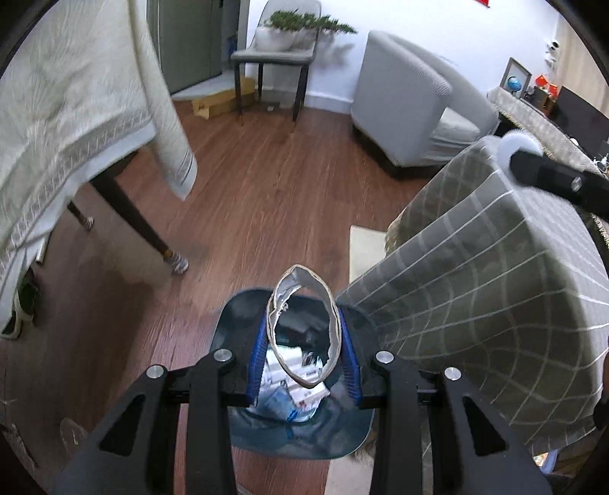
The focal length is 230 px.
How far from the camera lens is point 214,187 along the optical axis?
834 millimetres

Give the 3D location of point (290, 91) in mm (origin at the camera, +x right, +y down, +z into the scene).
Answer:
(-87, -1113, 1341)

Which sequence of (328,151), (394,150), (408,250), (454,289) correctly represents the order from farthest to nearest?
(328,151) → (394,150) → (408,250) → (454,289)

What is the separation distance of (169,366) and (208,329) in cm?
14.7

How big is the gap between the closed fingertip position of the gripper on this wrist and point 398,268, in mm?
190

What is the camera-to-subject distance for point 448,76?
2.864ft

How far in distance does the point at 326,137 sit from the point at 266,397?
47.12 inches

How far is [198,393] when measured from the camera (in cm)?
5.6

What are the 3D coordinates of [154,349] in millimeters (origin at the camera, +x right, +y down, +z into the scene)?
(-386, 253, 481)

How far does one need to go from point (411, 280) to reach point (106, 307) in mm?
781

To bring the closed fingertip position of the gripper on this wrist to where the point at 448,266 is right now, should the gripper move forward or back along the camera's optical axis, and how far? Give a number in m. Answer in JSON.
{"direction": "forward", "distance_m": 0.088}

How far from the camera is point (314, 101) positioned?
1.382m

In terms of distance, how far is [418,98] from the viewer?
66.5cm

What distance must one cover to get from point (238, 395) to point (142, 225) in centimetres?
51.5

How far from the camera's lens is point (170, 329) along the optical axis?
0.520m

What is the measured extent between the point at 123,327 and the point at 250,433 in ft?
1.465

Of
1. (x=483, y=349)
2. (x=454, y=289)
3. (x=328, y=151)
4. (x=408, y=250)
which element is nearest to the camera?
(x=483, y=349)

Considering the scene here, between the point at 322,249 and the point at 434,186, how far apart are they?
44.9cm

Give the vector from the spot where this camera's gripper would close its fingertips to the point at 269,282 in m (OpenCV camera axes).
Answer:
(-0.091, 0.050, 0.510)

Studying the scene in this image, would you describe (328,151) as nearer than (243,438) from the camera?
No

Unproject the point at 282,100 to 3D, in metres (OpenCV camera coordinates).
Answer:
(-0.142, -1.066, 1.397)

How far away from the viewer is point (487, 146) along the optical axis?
20.0 cm

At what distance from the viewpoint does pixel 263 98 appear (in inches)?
54.50

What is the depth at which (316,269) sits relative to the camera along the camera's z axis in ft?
2.239

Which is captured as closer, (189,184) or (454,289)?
(454,289)

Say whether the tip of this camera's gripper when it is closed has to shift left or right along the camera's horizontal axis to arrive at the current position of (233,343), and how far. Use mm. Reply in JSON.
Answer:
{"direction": "left", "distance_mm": 28}
